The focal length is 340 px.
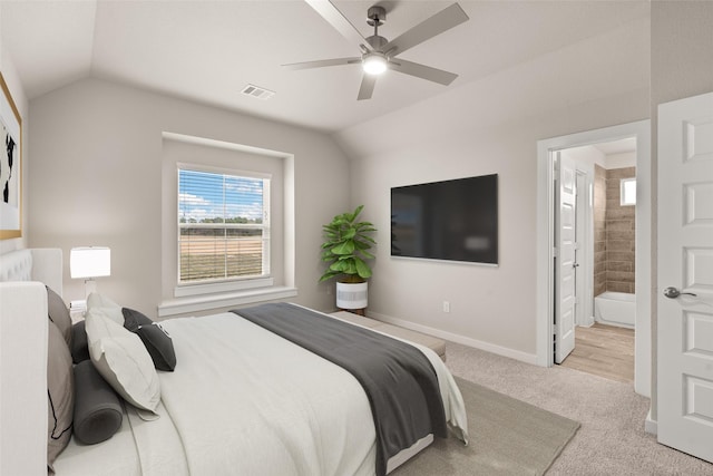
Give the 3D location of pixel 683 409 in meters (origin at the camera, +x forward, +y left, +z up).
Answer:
(2.02, -1.92, -1.01)

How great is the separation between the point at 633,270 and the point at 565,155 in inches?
122

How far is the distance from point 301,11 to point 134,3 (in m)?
1.04

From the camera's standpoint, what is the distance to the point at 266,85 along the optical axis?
132 inches

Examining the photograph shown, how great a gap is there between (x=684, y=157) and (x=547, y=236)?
137 centimetres

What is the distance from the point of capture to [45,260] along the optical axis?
8.77 feet

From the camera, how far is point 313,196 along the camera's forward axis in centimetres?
496

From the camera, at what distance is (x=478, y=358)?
3.57m

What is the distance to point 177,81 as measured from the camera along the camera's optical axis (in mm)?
3281

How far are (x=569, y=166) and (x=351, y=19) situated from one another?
8.89 feet

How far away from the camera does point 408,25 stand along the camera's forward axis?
2391 millimetres

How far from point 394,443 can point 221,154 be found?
3.86 metres

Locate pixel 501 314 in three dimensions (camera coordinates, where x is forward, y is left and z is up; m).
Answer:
(3.69, -1.56, -0.82)

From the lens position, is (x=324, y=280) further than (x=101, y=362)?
Yes

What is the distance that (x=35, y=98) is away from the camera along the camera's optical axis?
2980 millimetres

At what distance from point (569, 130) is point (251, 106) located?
10.8ft

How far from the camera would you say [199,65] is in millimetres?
2949

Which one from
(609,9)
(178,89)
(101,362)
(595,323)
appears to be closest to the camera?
(101,362)

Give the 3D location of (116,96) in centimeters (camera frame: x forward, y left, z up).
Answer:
(334, 233, 137)

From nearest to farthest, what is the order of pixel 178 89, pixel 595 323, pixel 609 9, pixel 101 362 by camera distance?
pixel 101 362 < pixel 609 9 < pixel 178 89 < pixel 595 323

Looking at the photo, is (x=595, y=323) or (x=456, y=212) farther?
(x=595, y=323)

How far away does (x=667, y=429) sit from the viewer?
2.08 m

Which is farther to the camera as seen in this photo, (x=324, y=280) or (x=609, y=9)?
(x=324, y=280)
